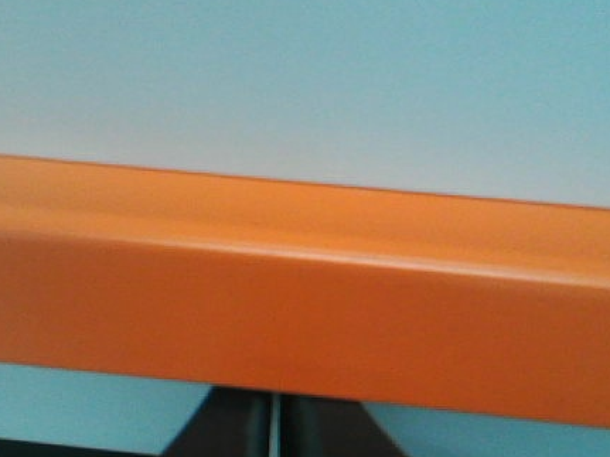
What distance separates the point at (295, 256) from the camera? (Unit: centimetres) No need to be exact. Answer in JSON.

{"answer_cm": 9}

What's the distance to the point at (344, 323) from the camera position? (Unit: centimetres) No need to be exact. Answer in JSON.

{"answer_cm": 9}

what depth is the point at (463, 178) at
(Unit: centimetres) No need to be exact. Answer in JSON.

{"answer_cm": 10}

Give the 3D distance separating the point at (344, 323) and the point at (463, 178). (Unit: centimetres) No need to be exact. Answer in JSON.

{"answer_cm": 3}

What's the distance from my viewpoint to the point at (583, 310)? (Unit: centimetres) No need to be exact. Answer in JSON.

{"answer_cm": 9}

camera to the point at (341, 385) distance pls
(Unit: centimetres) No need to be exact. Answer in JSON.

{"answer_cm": 9}

